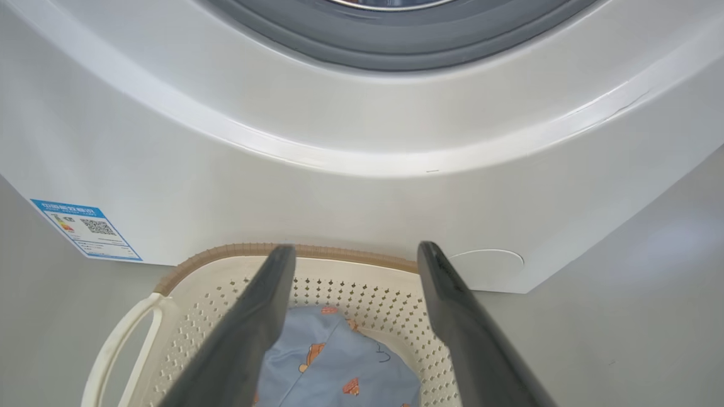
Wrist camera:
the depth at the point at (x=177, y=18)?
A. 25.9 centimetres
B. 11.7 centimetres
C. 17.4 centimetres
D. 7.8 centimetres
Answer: C.
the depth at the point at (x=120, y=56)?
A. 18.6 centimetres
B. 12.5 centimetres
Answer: A.
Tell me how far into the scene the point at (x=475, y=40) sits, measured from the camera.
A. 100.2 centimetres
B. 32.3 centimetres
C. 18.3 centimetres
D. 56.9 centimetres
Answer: C.
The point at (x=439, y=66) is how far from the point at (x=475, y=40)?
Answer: 2.5 centimetres.
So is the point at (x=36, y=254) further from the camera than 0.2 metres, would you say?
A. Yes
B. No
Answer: A.
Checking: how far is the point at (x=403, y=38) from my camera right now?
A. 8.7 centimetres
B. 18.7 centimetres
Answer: B.
